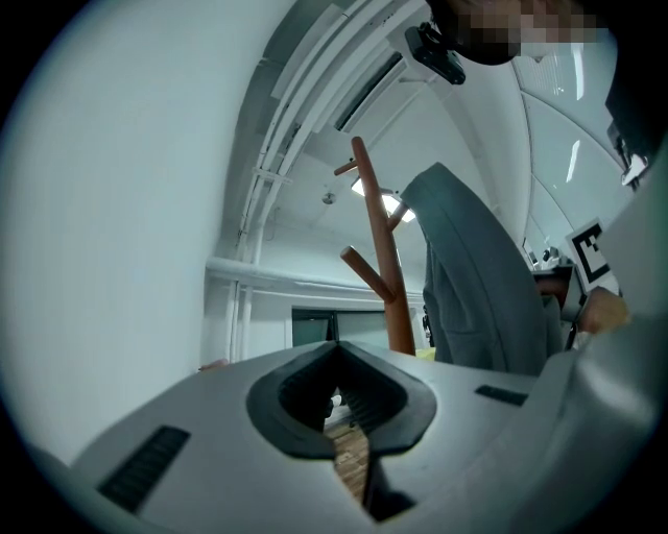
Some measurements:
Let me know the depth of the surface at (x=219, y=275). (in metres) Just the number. 1.41
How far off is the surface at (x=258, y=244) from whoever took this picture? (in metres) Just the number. 1.63
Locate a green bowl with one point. No green bowl in view
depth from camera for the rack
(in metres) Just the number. 0.23
